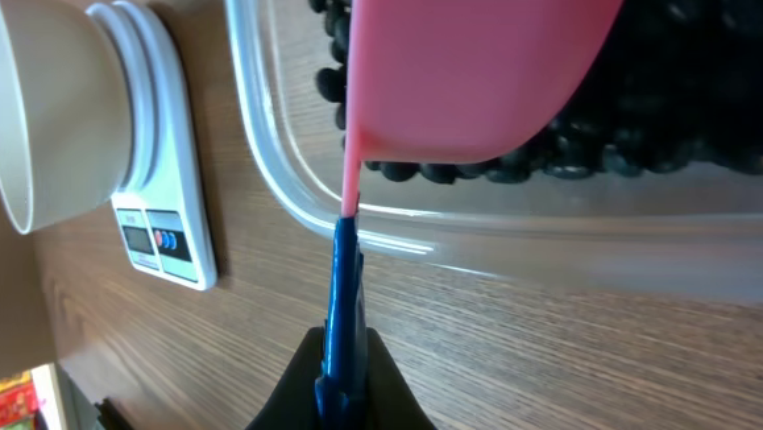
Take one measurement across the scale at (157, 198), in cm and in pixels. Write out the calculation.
True size ≈ 21.1 cm
Opposite edges: (124, 1), (171, 281)
Size in pixels = √((171 − 124)² + (281 − 1)²) = 284 px
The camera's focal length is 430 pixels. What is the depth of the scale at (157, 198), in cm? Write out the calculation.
Distance from the camera = focal length × true size / size in pixels = 430 × 21.1 / 284 = 31.9 cm
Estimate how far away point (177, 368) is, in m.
0.42
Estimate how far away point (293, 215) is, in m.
0.24
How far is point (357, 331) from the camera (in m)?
0.07
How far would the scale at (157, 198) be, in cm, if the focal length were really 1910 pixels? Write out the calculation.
Distance from the camera = focal length × true size / size in pixels = 1910 × 21.1 / 284 = 141.9 cm
